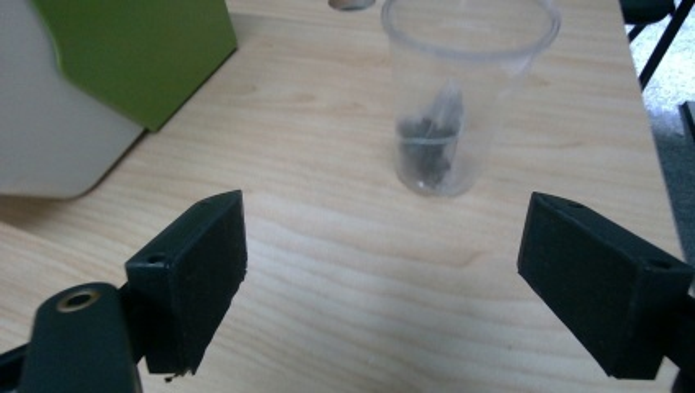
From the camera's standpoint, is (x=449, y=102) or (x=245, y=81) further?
(x=245, y=81)

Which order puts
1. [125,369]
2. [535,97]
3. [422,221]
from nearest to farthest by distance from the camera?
[125,369] < [422,221] < [535,97]

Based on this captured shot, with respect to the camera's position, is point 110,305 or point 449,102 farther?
point 449,102

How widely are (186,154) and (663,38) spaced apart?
93.8cm

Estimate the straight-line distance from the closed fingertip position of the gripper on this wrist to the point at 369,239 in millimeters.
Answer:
79

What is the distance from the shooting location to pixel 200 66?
0.278 metres

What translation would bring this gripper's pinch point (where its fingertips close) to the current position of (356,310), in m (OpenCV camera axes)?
(-0.004, 0.047, 0.054)

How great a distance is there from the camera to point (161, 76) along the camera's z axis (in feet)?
0.801

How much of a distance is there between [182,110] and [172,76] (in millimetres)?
26

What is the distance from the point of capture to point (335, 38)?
321 mm

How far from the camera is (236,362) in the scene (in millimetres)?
155

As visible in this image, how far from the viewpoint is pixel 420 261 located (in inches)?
7.09

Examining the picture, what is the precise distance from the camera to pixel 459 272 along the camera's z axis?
6.89 inches

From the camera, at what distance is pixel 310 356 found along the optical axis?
6.11 inches

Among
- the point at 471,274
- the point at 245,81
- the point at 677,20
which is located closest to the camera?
the point at 471,274

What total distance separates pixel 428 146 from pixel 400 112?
0.021 metres

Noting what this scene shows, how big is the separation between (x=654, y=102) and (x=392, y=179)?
134.5 cm

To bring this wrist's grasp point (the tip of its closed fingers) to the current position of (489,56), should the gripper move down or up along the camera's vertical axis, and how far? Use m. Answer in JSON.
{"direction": "up", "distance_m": 0.056}

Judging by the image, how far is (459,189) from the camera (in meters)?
0.199

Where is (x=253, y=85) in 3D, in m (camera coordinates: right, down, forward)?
(-0.074, -0.088, 0.283)

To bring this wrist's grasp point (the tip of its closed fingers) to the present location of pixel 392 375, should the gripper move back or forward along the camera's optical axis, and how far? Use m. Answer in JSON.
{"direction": "forward", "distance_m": 0.036}

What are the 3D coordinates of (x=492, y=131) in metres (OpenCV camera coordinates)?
(0.068, -0.030, 0.167)

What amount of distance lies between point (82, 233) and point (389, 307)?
0.177 meters

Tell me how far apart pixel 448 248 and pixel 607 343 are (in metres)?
0.115

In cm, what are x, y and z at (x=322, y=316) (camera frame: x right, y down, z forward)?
(-1.2, 5.6, 16.5)

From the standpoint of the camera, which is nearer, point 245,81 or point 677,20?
point 245,81

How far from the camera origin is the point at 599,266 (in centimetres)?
7.1
